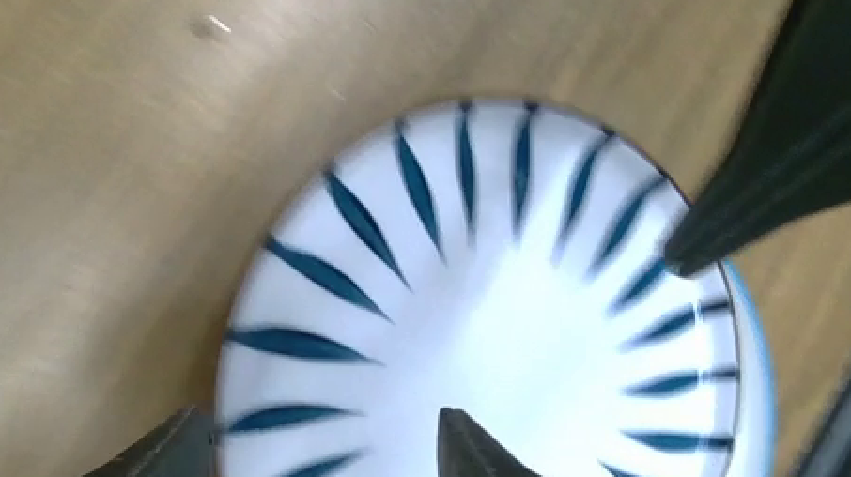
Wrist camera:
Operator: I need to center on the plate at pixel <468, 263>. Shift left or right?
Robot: Right.
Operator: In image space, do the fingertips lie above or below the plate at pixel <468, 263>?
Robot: Below.
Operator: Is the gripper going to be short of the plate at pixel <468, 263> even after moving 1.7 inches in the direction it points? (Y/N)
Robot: Y.
